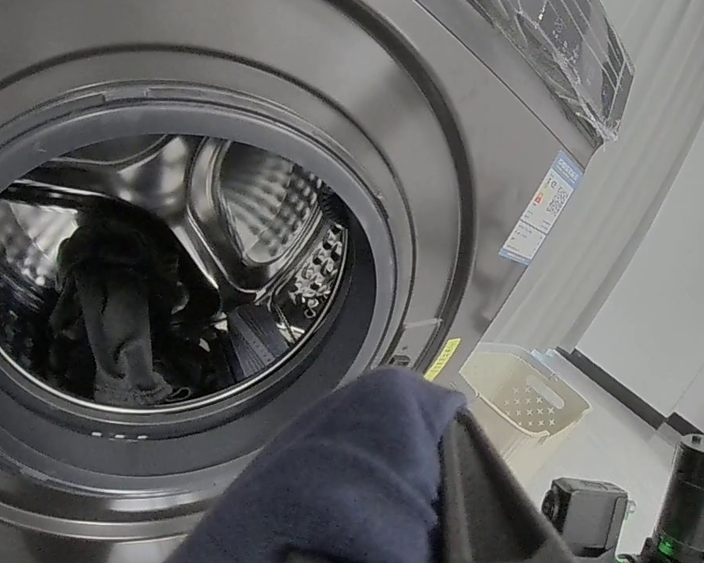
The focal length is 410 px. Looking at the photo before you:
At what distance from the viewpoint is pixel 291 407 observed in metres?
0.381

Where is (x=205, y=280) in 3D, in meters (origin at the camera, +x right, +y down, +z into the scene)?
(-0.206, 0.003, 0.576)

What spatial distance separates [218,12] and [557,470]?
1495mm

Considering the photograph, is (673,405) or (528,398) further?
(673,405)

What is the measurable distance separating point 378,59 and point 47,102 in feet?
0.553

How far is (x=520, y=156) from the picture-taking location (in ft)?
0.966

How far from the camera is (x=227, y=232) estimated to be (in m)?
0.547

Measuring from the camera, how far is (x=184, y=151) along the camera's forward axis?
17.70 inches

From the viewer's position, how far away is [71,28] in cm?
13.9

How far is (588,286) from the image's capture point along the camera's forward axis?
6.429 ft

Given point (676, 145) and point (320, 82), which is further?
point (676, 145)

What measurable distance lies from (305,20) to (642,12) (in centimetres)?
151.6

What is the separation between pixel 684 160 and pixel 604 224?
0.816 metres

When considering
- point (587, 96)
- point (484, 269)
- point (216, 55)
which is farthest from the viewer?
point (484, 269)

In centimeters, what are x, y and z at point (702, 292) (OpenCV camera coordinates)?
(182.6, 14.8, 171.9)

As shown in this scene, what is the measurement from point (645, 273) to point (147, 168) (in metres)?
2.389

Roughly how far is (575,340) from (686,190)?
42.69 inches

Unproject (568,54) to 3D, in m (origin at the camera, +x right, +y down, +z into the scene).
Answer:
(0.160, -0.165, 0.246)

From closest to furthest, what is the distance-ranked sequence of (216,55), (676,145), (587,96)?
1. (216,55)
2. (587,96)
3. (676,145)

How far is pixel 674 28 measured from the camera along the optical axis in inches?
43.74

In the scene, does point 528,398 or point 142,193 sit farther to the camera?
point 528,398

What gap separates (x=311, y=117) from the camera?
0.214 m

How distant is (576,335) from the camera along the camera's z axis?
2189 millimetres
